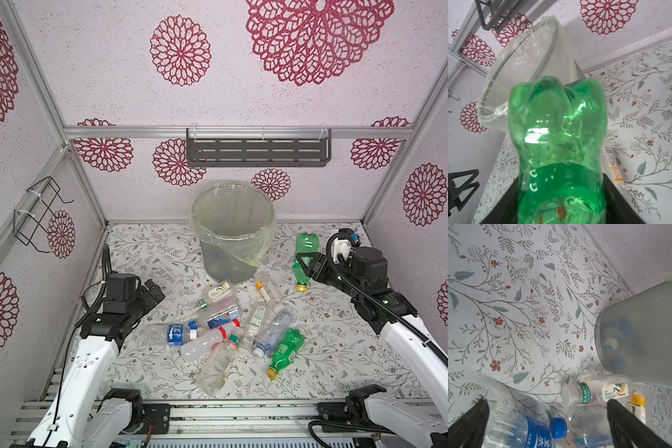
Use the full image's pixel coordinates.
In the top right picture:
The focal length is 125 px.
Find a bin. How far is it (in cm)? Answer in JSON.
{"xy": [520, 67], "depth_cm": 40.5}
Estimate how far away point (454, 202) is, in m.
0.356
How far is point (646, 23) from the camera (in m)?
0.408
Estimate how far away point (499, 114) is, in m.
0.210
